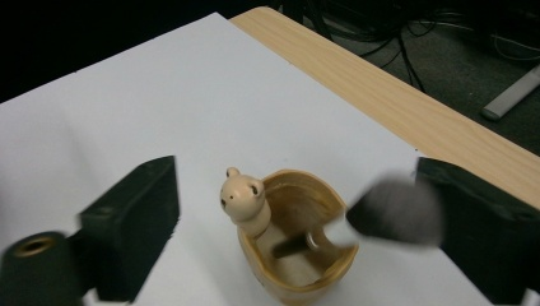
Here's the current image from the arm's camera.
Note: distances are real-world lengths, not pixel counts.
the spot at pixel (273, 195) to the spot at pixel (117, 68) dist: 34.6 centimetres
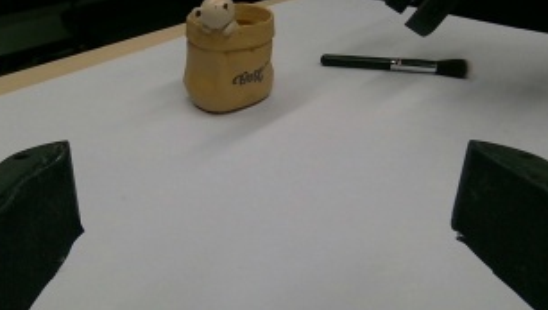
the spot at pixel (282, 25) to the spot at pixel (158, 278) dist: 43.4 centimetres
